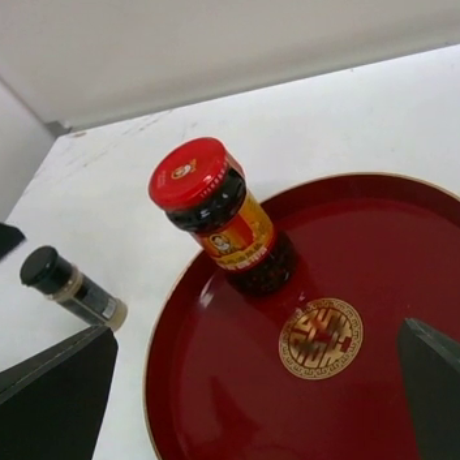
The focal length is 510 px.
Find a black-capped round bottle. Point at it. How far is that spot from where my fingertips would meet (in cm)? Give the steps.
Where the fingertips would meet: pixel (254, 334), depth ≈ 14.9 cm
Black-capped round bottle: pixel (48, 273), depth ≈ 44.7 cm
Forward = object depth - fingertip depth = 44.7 - 14.9 = 29.8 cm
Right of the fingertips ≈ -19.0 cm
Down from the fingertips ≈ -1.5 cm
Straight-line distance = sqrt(forward^2 + right^2 + down^2) = sqrt(29.8^2 + (-19.0)^2 + (-1.5)^2) = 35.4 cm
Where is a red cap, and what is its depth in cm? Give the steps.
Location: (189, 172)
Opposite edges: (158, 204), (221, 142)
Apparent span = sqrt((221 - 158)^2 + (204 - 142)^2) = 88 px
True span ≈ 6.3 cm
Depth = focal length * true span / apparent span = 510 * 6.3 / 88 = 36.5 cm
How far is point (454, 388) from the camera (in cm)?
10.3
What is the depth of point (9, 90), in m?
0.847
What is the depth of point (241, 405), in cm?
39.9
